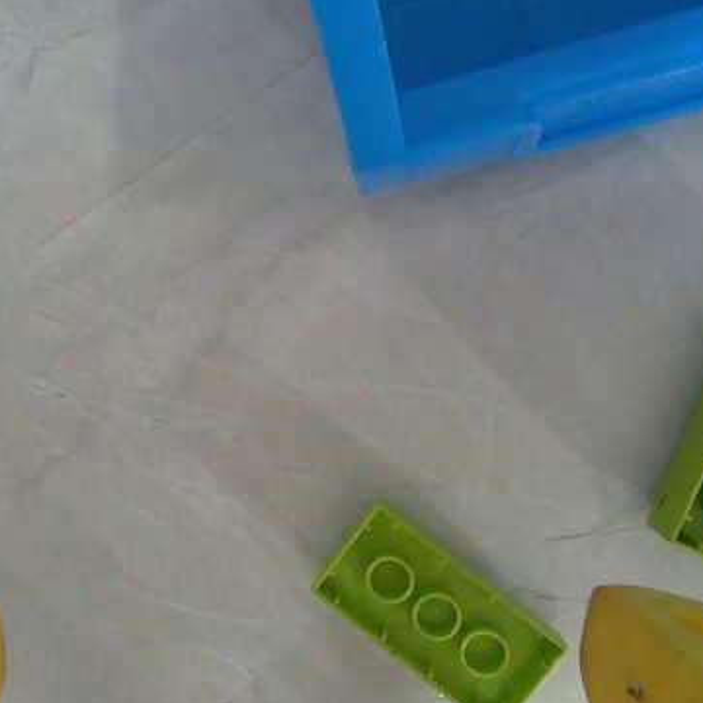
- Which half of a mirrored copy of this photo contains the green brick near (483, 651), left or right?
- Left.
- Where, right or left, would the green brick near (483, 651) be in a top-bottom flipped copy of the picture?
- Right.
